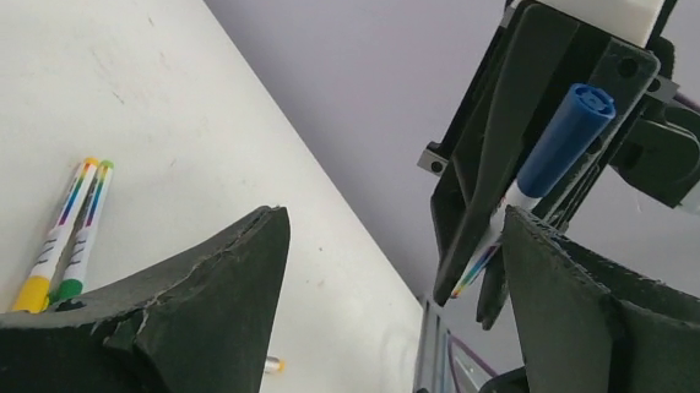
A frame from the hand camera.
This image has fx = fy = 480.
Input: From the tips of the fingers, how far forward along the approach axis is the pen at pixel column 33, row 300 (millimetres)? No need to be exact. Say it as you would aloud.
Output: twelve millimetres
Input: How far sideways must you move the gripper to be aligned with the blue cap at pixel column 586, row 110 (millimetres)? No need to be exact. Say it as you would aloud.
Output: right by forty-seven millimetres
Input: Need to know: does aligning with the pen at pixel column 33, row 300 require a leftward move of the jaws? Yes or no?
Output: yes
